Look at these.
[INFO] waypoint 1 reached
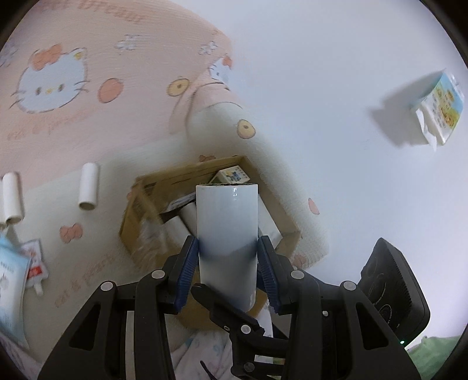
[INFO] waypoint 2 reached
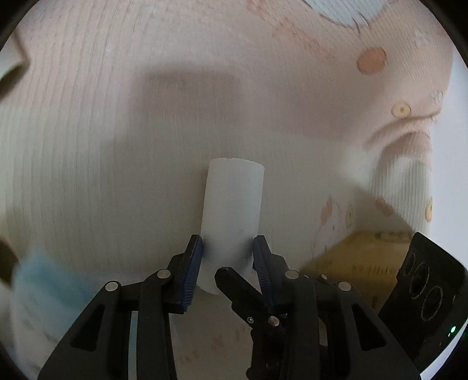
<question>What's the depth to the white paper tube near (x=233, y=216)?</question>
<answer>4.9 inches</answer>
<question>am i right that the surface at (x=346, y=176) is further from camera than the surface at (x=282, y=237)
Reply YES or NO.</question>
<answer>YES</answer>
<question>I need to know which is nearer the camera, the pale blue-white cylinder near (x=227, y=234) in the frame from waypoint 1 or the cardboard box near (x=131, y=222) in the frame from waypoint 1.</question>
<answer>the pale blue-white cylinder</answer>
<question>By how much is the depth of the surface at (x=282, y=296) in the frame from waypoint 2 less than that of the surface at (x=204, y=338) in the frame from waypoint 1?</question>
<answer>7.1 inches</answer>
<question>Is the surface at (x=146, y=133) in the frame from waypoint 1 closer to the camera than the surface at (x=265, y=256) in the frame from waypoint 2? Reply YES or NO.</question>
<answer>NO</answer>
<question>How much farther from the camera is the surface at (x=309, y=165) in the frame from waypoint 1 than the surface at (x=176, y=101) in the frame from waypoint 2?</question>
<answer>13.7 inches</answer>
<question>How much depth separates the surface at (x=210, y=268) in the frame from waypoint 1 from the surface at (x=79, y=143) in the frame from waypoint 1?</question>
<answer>8.0 inches</answer>
